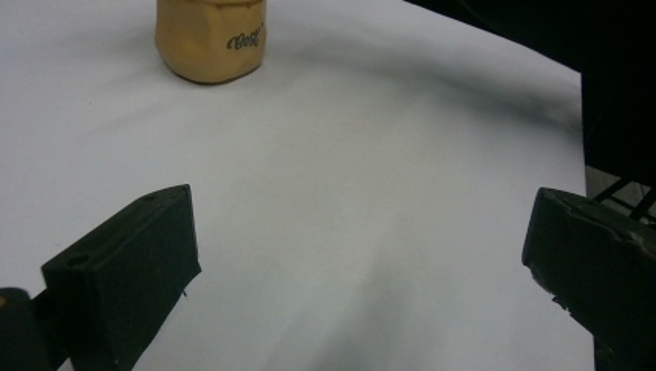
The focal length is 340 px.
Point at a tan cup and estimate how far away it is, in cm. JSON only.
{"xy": [211, 31], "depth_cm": 23.0}
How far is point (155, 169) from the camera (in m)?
0.192
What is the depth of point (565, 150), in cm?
29.8
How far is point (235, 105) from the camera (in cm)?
24.8
